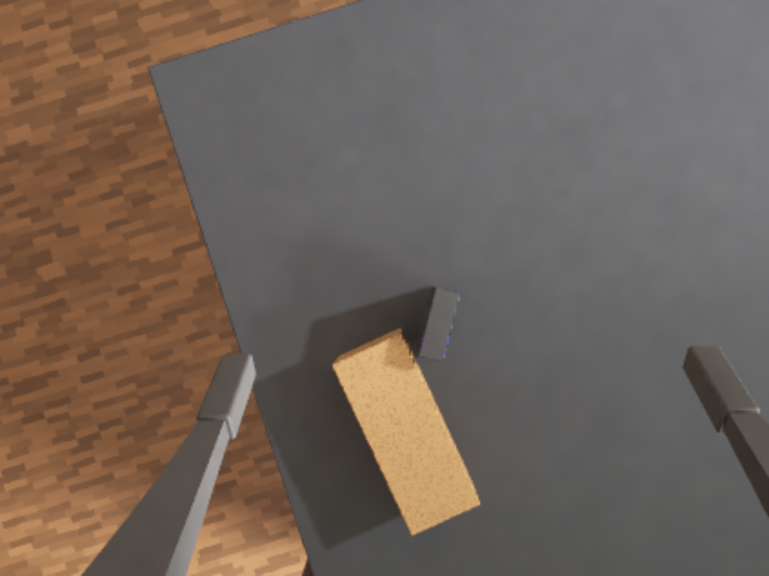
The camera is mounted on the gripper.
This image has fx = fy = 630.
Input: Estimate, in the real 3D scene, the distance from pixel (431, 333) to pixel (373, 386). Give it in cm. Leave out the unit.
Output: 7
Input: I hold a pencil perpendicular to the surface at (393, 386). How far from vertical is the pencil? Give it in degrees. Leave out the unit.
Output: 0
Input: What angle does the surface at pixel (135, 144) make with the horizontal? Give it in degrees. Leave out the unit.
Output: 0
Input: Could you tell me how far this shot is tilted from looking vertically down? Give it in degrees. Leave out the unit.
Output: 2
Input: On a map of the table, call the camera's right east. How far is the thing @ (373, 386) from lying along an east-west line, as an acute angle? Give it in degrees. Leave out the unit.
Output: 65
